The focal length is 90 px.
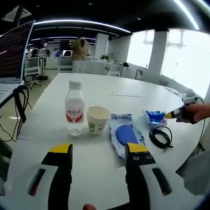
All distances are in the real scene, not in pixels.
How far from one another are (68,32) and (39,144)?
6.748m

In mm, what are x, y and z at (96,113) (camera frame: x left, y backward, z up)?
(26, -301, -28)

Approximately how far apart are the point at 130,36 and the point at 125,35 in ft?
1.691

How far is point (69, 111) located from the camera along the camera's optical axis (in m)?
0.226

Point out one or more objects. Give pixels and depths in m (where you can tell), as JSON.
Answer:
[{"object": "white table", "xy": [87, 175], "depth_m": 0.177}, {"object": "person", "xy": [79, 49], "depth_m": 1.939}, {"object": "blue tissue pack", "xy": [154, 117], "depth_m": 0.380}, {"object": "water bottle", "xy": [75, 108]}, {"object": "paper cup", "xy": [98, 119], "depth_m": 0.258}, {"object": "flat wipes pack", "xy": [125, 135], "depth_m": 0.308}]

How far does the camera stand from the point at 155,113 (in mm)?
393

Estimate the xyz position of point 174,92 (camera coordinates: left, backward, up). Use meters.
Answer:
(-1.303, -1.361, 0.227)

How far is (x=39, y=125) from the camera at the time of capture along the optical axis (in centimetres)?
27.5

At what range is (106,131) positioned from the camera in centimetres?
32.6

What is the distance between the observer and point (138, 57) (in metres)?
3.605

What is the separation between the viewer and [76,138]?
275 mm

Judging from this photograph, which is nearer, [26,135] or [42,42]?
[26,135]

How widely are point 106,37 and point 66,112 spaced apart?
659.8 centimetres

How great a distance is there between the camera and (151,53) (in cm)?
289.1

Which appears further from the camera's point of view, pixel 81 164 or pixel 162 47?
pixel 162 47

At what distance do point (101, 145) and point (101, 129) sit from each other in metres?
0.053

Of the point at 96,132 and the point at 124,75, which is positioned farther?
the point at 124,75

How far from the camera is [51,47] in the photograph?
14.784 ft
